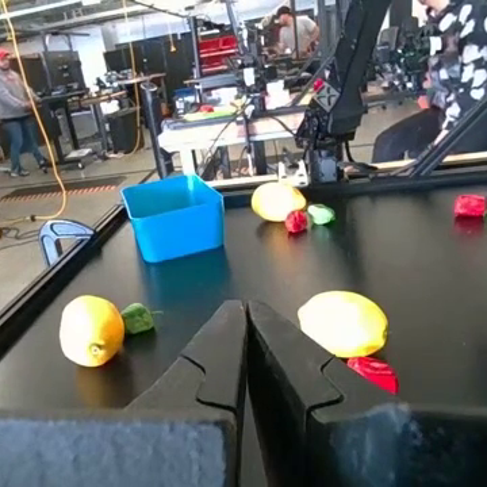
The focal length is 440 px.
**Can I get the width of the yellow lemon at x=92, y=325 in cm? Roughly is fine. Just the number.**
5

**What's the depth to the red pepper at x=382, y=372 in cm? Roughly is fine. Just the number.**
29

